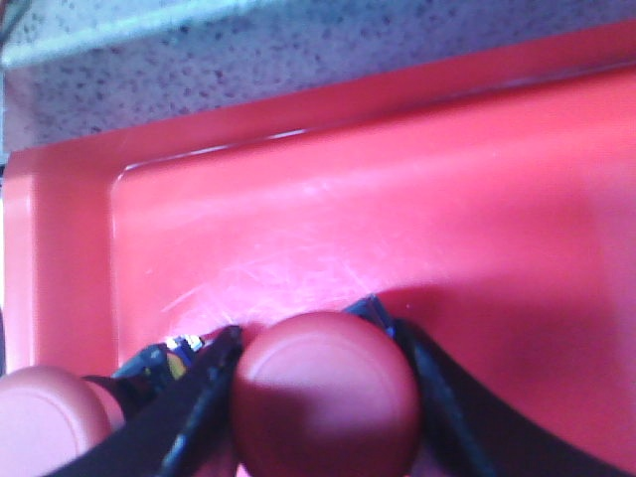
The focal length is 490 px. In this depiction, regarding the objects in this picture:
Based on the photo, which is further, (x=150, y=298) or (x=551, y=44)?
(x=150, y=298)

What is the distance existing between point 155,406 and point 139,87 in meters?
0.076

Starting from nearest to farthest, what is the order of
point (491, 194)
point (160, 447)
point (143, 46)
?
point (160, 447) → point (143, 46) → point (491, 194)

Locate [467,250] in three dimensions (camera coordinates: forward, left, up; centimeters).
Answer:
(16.9, -5.3, -0.8)

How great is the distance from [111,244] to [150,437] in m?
0.139

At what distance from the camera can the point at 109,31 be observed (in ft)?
0.322

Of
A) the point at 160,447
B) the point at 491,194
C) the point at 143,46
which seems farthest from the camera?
the point at 491,194

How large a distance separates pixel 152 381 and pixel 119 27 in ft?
0.302

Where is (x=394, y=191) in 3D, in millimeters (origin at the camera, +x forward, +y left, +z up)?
(177, -29, 13)

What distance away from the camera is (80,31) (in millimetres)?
99

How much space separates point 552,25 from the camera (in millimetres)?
117

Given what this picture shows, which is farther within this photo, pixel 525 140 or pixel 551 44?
pixel 525 140

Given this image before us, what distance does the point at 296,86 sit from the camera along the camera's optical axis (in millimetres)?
129

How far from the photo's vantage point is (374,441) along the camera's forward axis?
8.1cm

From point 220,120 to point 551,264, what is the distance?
0.400 ft

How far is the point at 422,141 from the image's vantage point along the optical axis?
0.178 metres

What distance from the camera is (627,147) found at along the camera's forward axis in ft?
0.539

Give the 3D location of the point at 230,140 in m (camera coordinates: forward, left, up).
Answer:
(0.188, 0.033, 0.033)

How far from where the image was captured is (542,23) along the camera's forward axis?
0.381ft

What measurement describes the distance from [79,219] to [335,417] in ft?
0.468

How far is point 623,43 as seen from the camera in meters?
0.154

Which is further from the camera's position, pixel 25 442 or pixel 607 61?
pixel 607 61

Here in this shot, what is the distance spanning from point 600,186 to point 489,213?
3.6 cm
